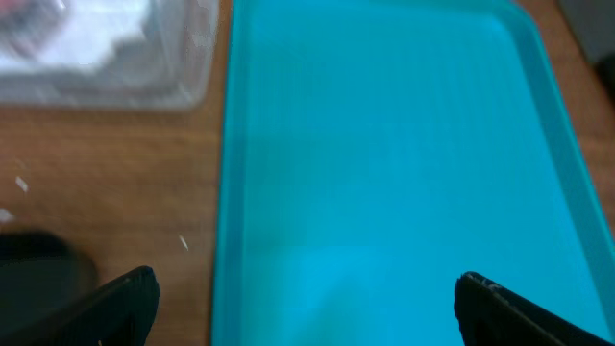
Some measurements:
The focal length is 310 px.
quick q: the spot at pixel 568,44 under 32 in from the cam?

yes

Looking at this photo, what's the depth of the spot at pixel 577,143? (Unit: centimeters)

27.6 cm

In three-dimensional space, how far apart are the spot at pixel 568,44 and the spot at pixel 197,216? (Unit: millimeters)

420 mm

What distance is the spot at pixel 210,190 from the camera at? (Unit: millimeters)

225 mm

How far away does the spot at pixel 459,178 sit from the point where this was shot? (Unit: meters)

0.257 m

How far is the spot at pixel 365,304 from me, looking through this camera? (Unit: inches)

8.3 in

